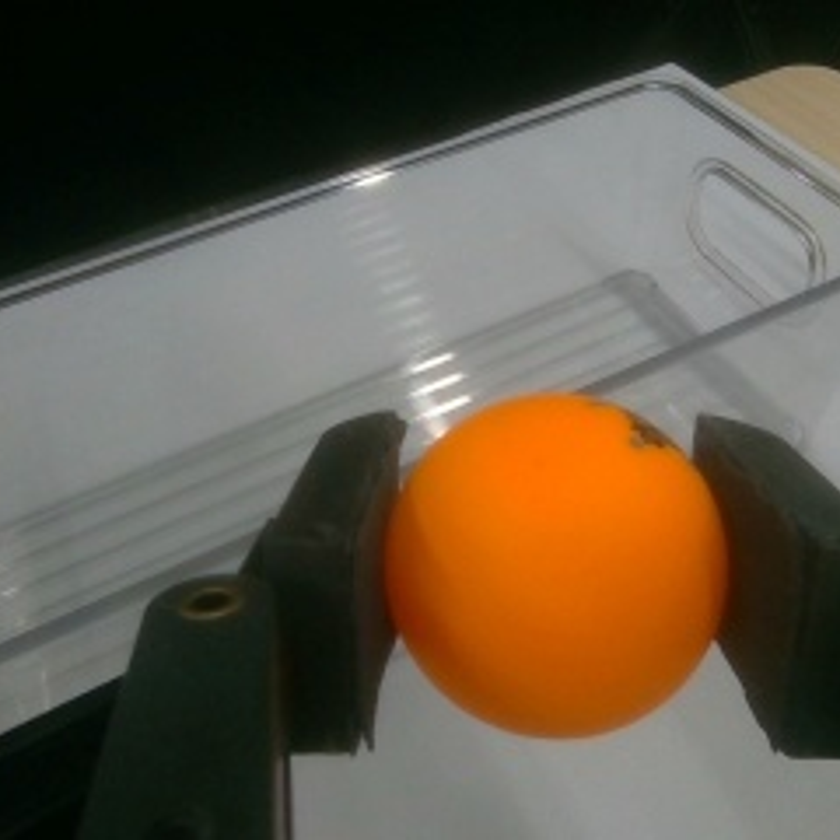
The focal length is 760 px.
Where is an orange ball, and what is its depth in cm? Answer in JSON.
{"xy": [554, 551], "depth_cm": 7.7}
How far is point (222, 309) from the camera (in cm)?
21.4
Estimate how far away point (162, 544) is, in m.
0.218
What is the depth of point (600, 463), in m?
0.081
